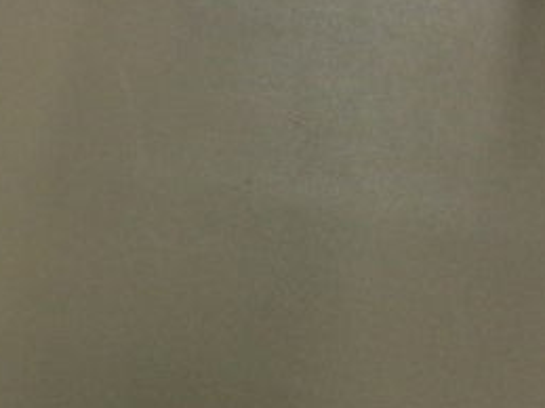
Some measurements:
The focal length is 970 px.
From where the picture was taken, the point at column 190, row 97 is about 44.6 cm away.
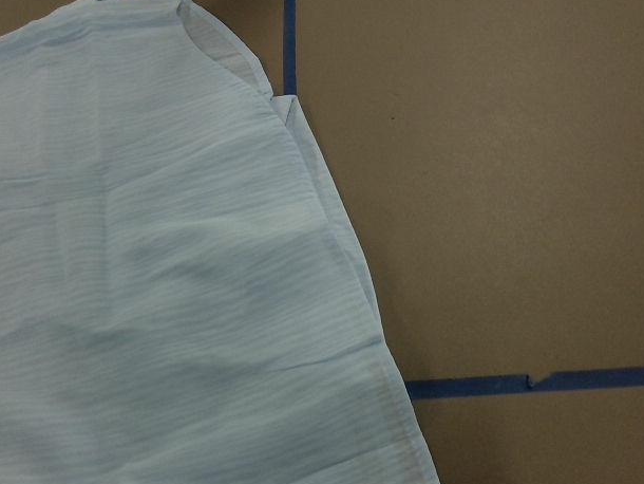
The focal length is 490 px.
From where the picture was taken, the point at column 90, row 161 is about 37.0 cm away.
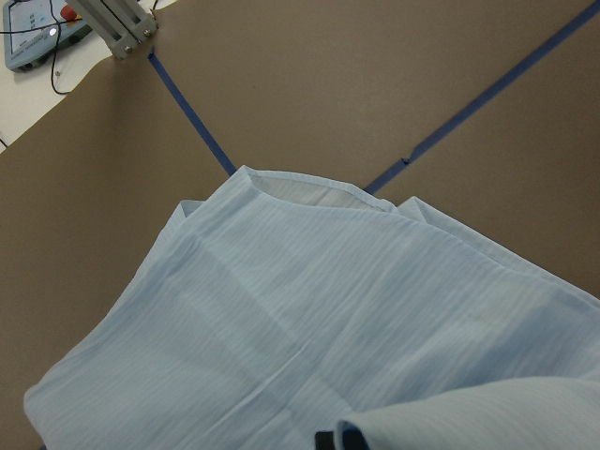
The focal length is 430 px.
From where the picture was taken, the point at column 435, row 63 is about 40.0 cm away.
